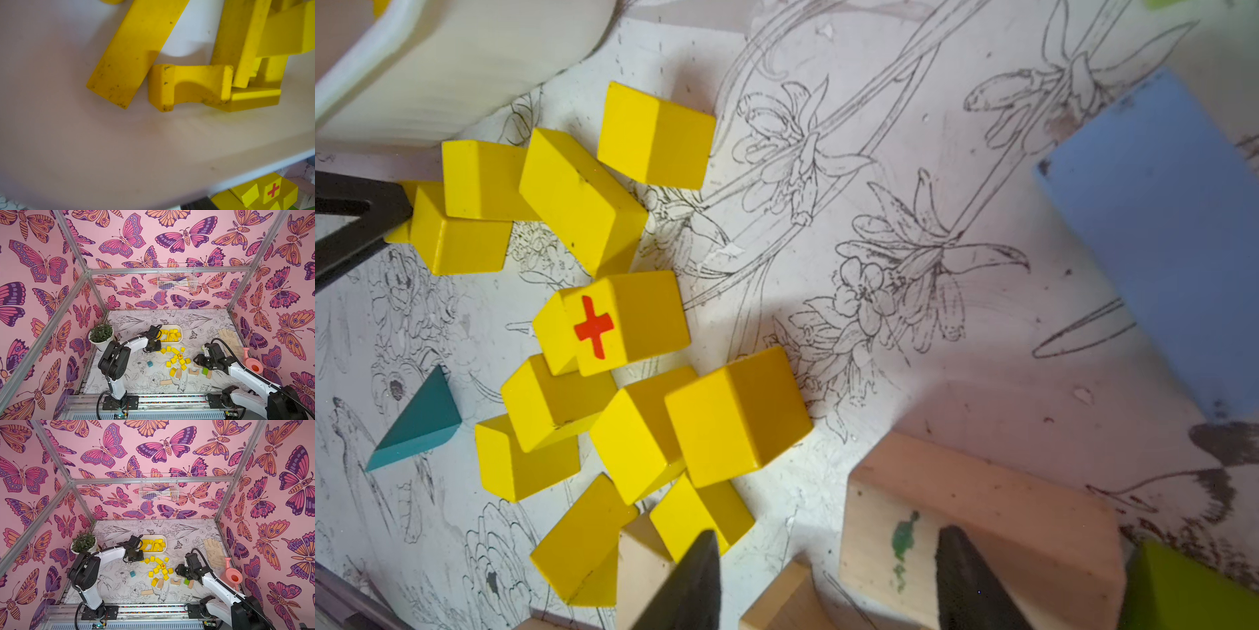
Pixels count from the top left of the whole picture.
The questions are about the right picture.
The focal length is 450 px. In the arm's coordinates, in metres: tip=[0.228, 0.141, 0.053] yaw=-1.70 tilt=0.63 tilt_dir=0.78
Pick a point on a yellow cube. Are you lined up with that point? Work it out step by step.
Yellow cube: at (458, 245)
Where the gripper would land if lowered straight down: (867, 513)
Gap right in the image: about -0.217 m
Gap up in the image: about 0.063 m
Image right, in the arm's axes = (cos(yaw), sin(yaw)) = (cos(-1.70), sin(-1.70)) = (-0.129, -0.992)
Image up, in the arm's axes = (-sin(yaw), cos(yaw)) = (0.992, -0.129)
Move = gap right * image right + gap up * image up = -0.217 * (-0.129, -0.992) + 0.063 * (0.992, -0.129) = (0.090, 0.207) m
Goal = tip + move = (0.228, 0.141) + (0.090, 0.207) = (0.318, 0.348) m
Distance to move = sqrt(0.090^2 + 0.207^2) = 0.226 m
Lined up (within 0.02 m)? 0.226 >= 0.02, so no
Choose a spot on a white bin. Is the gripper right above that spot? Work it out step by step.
White bin: at (490, 32)
Where the gripper would land if lowered straight down: (867, 513)
Gap right in the image: about -0.131 m
Gap up in the image: about 0.127 m
Image right, in the arm's axes = (cos(yaw), sin(yaw)) = (cos(-1.70), sin(-1.70)) = (-0.129, -0.992)
Image up, in the arm's axes = (-sin(yaw), cos(yaw)) = (0.992, -0.129)
Move = gap right * image right + gap up * image up = -0.131 * (-0.129, -0.992) + 0.127 * (0.992, -0.129) = (0.143, 0.114) m
Goal = tip + move = (0.228, 0.141) + (0.143, 0.114) = (0.371, 0.255) m
Distance to move = sqrt(0.143^2 + 0.114^2) = 0.183 m
Lined up (within 0.02 m)? 0.183 >= 0.02, so no
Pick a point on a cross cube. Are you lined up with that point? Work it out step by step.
Cross cube: at (615, 325)
Where the gripper would land if lowered straight down: (867, 513)
Gap right in the image: about -0.093 m
Gap up in the image: about 0.037 m
Image right, in the arm's axes = (cos(yaw), sin(yaw)) = (cos(-1.70), sin(-1.70)) = (-0.129, -0.992)
Image up, in the arm's axes = (-sin(yaw), cos(yaw)) = (0.992, -0.129)
Move = gap right * image right + gap up * image up = -0.093 * (-0.129, -0.992) + 0.037 * (0.992, -0.129) = (0.049, 0.087) m
Goal = tip + move = (0.228, 0.141) + (0.049, 0.087) = (0.277, 0.228) m
Distance to move = sqrt(0.049^2 + 0.087^2) = 0.100 m
Lined up (within 0.02 m)? 0.100 >= 0.02, so no
